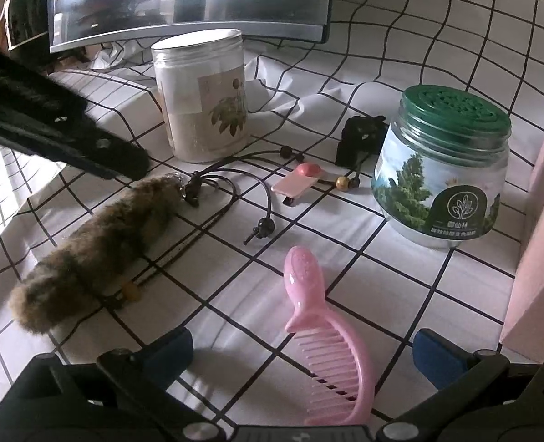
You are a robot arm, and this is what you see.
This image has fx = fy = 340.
distance from camera to the spot at (169, 191):
21.1 cm
depth to the spot at (456, 279):
16.5 cm
the spot at (94, 290)/the spot at (479, 48) closer to camera:
the spot at (94, 290)
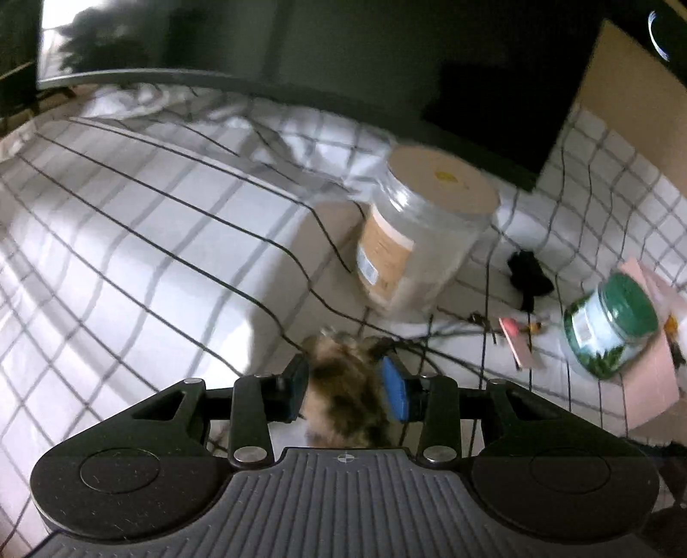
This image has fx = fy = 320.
distance from camera to the spot at (383, 215):
17.4 cm
depth to the spot at (226, 490):
4.8 cm
the spot at (161, 310)/the spot at (437, 129) closer to camera:
the spot at (161, 310)
